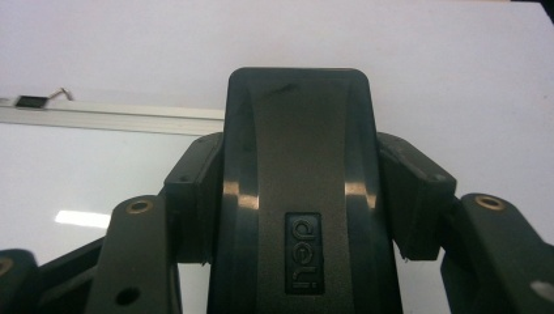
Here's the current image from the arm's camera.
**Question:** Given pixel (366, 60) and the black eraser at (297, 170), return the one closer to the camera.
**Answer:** The black eraser at (297, 170)

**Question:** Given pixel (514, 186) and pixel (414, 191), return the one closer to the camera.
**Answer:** Pixel (414, 191)

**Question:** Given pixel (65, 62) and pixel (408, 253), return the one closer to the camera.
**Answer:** Pixel (408, 253)

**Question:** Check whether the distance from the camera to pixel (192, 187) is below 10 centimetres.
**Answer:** Yes

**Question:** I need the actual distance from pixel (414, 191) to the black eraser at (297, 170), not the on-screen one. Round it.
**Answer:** 3 centimetres

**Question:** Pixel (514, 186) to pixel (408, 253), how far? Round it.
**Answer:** 12 centimetres

